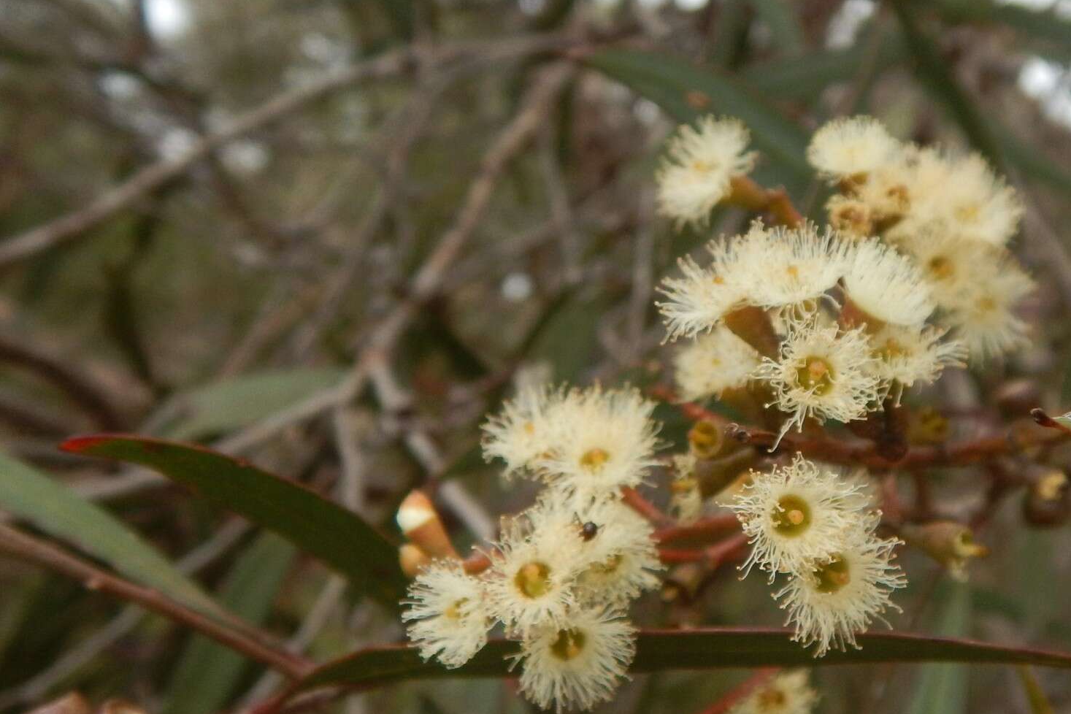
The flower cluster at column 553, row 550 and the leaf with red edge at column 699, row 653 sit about 14 mm from each other.
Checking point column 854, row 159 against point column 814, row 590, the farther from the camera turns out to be point column 854, row 159.
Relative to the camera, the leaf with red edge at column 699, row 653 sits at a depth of 110 mm.
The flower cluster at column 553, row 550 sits 110 mm from the camera.
